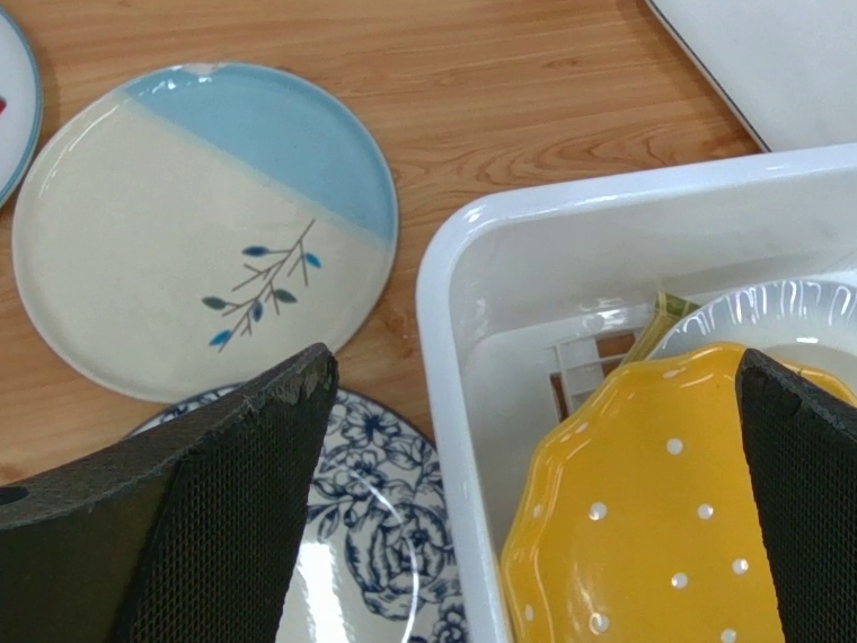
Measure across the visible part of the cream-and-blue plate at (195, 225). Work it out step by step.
Actual size ~ 20.9 cm
Edges: (17, 286), (385, 163)
Apparent size = sqrt((385 - 17)**2 + (286 - 163)**2) = 388 px
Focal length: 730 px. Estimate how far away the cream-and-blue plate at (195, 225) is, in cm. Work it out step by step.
Distance from the camera = focal length * actual size / apparent size = 730 * 20.9 / 388 = 39.3 cm
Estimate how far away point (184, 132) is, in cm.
43.6
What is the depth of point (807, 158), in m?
0.305
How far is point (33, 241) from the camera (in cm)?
40.1
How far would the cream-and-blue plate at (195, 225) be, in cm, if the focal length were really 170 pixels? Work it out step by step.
Distance from the camera = focal length * actual size / apparent size = 170 * 20.9 / 388 = 9.2 cm
